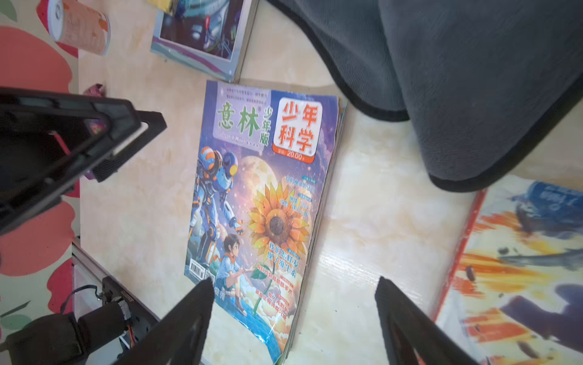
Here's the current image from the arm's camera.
Question: how far is the book at (x=270, y=133) off the gripper centerline, left or right?
a: left by 2.4 cm b: right by 2.4 cm
Answer: a

Question: how far is the cloth at (x=470, y=66) off the gripper centerline, left or right?
a: left by 11.1 cm b: right by 11.1 cm
Answer: b

Question: how far is the cover at (x=201, y=37) off the gripper centerline, left or right?
a: left by 12.0 cm b: right by 12.0 cm
Answer: a

Question: what's the forward distance to the cover at (x=201, y=37) from the fingertips along the gripper's pointing direction
a: 56.1 cm b: 25.3 cm c: 37.7 cm
Answer: b

Question: As the gripper's camera sees it, which way, up or down, to aim at the book at (x=270, y=133)?
a: up b: down
Answer: a

Question: Is the cloth at (x=470, y=66) beyond where the jaws end up after a 11 cm advance along their pointing direction?
a: No b: Yes
Answer: a

